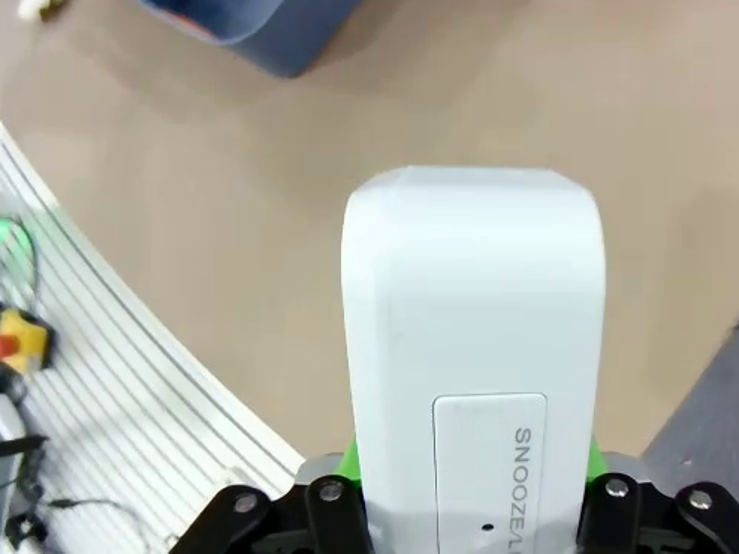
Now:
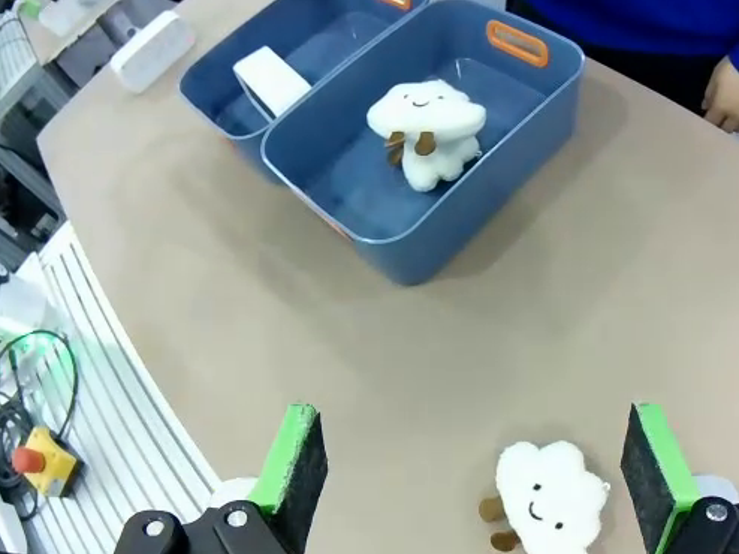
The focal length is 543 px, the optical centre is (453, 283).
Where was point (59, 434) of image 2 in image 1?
[28, 311]
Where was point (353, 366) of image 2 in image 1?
[247, 170]
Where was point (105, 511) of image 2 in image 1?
[82, 373]
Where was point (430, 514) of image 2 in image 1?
[334, 307]
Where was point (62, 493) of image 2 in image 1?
[41, 366]
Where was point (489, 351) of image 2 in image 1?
[375, 129]
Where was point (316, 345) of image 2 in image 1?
[211, 157]
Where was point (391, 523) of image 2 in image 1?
[299, 321]
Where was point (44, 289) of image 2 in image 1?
out of view
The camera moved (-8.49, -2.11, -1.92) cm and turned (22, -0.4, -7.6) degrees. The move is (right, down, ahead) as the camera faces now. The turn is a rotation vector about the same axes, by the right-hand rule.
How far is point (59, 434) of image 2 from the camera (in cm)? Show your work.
In image 1: (28, 311)
Lens distortion: too large to triangulate
Depth ≈ 64.6 cm
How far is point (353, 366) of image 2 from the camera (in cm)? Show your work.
In image 1: (247, 170)
Lens distortion: too large to triangulate
Depth ≈ 47.3 cm
